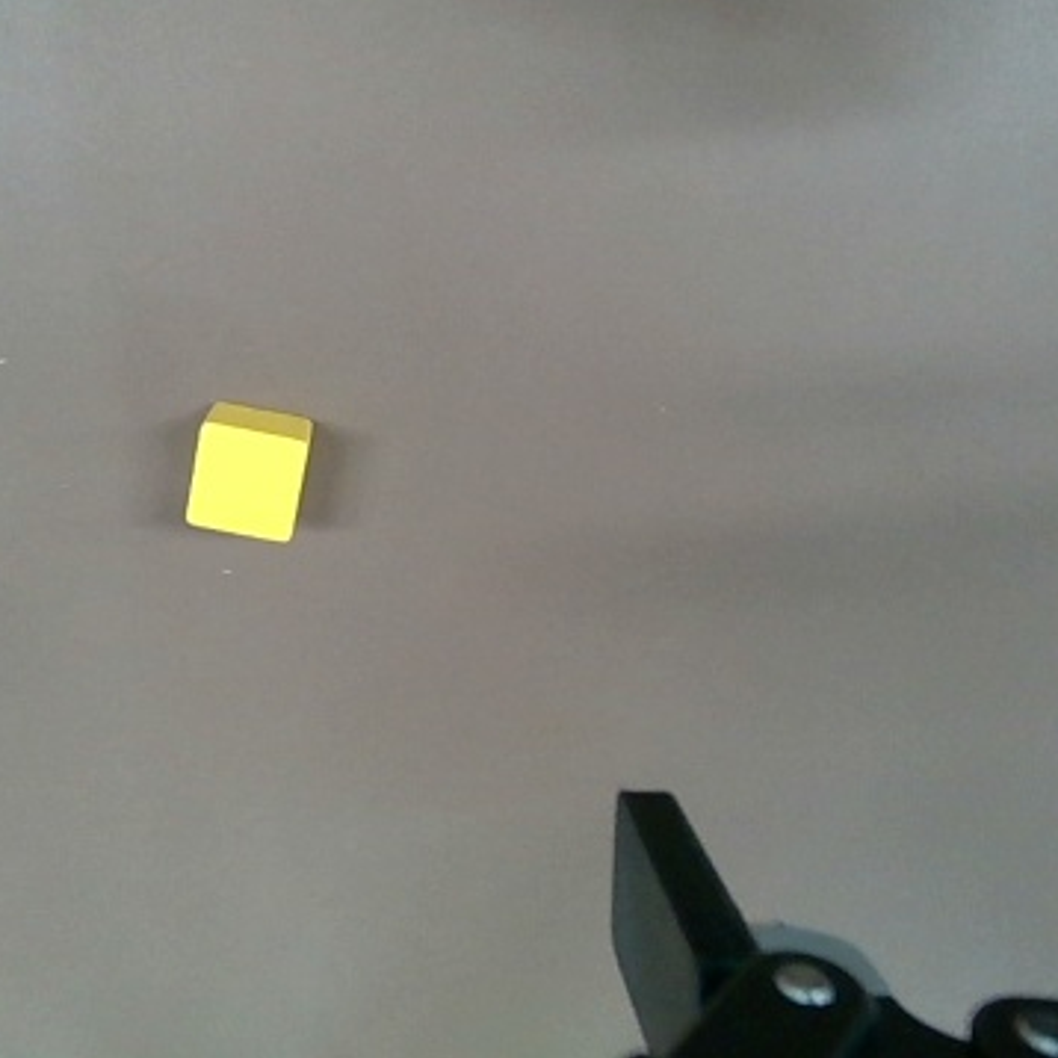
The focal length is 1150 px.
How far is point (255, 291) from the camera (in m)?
0.556
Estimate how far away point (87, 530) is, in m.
0.580
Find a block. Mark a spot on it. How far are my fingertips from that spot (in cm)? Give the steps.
Where the fingertips would meet: pixel (289, 819), depth ≈ 16.4 cm
Block: pixel (249, 474), depth ≈ 52.3 cm
Ahead = object depth − fingertip depth = 52.3 − 16.4 = 35.9 cm
Right of the fingertips ≈ -4.2 cm
Down from the fingertips ≈ -2.8 cm
Straight-line distance = √(ahead² + right² + down²) = √(35.9² + (-4.2)² + (-2.8)²) = 36.3 cm
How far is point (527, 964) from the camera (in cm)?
62.9
